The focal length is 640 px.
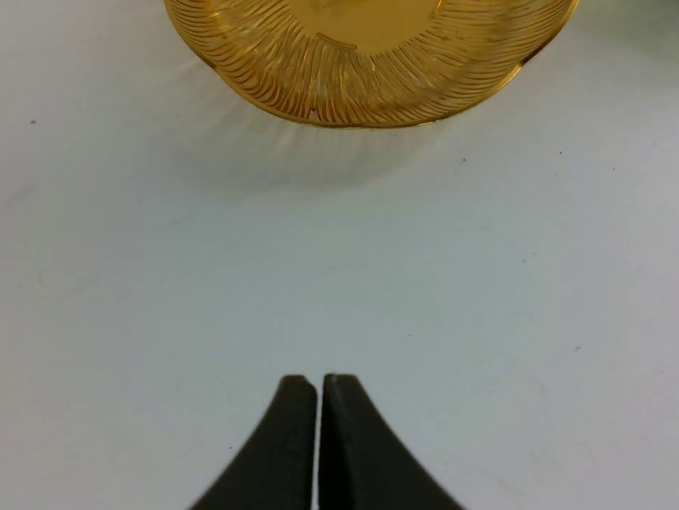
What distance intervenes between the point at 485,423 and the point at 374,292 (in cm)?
9.4

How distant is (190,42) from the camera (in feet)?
1.207

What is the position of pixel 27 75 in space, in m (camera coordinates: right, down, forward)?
(-0.207, -0.119, 0.416)

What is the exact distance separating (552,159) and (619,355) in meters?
0.118

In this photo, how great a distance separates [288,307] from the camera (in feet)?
1.219

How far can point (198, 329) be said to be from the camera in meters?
0.370

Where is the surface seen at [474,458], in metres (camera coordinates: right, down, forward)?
(0.073, 0.110, 0.348)

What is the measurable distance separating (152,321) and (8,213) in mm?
119

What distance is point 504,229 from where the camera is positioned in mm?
379

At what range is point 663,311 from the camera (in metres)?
0.365

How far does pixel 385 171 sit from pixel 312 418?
0.303 m

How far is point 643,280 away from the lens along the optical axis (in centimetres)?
36.9

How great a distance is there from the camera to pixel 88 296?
1.241 ft

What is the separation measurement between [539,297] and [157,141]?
0.818 ft

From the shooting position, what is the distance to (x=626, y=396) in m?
0.354

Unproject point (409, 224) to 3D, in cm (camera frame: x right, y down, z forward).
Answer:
(4.2, -1.8, 38.1)

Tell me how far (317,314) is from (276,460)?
286mm

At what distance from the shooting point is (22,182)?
398mm
